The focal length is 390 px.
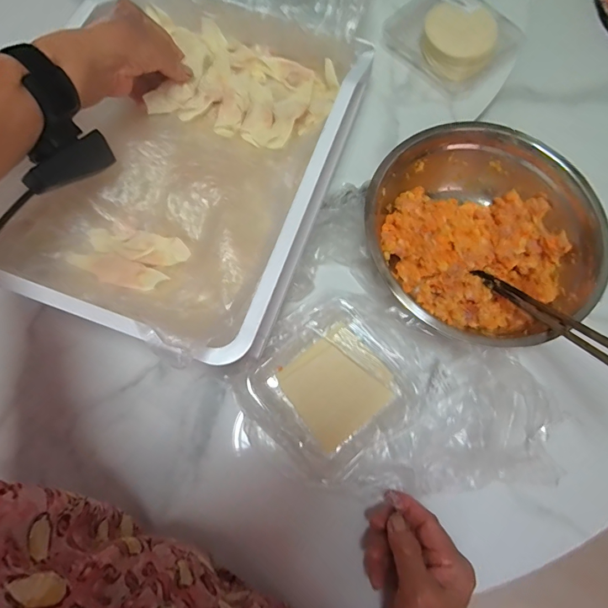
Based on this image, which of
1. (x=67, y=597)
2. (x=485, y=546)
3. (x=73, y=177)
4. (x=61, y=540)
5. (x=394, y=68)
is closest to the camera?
(x=67, y=597)

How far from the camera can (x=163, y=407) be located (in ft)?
1.273

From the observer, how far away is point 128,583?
0.230 metres

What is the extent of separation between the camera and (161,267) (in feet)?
1.224

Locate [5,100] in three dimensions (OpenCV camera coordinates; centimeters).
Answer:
(-19.9, -13.6, 26.3)

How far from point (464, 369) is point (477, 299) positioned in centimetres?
7.3

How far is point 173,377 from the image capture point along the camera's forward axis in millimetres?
397

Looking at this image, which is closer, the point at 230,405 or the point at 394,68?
the point at 230,405

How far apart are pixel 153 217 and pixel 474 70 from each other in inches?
15.79

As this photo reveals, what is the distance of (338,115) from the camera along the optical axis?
345 millimetres

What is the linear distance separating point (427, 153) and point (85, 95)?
1.072 ft

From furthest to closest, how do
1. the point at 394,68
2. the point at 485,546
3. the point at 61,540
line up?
1. the point at 394,68
2. the point at 485,546
3. the point at 61,540

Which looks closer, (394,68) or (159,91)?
(159,91)

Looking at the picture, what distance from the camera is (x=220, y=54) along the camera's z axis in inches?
17.15

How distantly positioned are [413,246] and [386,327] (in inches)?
3.59

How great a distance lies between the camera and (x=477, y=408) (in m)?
0.369

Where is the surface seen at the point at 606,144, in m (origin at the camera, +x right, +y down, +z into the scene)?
(0.388, -0.205, 0.498)

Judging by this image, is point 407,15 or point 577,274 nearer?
point 577,274

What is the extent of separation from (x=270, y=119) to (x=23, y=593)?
0.415 meters

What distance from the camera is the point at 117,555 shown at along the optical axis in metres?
0.238

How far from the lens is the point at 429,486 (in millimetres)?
346

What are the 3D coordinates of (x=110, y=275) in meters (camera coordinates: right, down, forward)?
(-0.181, -0.026, 0.367)

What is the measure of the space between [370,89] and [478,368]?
33.9cm
